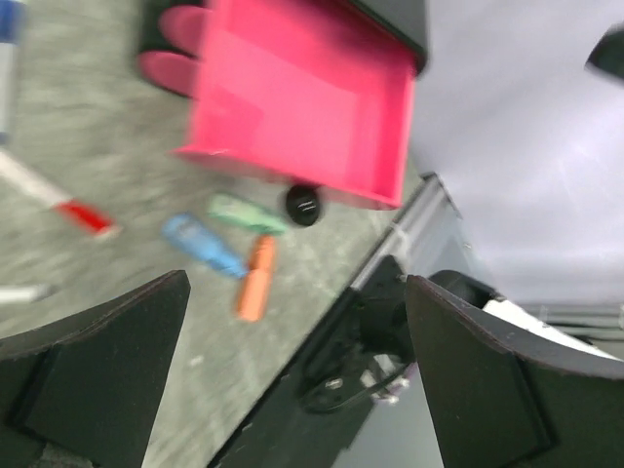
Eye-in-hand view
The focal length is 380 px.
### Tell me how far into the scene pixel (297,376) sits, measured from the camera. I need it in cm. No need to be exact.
39cm

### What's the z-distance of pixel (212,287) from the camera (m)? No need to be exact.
0.35m

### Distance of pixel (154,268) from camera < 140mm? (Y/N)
N

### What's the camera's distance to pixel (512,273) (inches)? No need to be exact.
26in

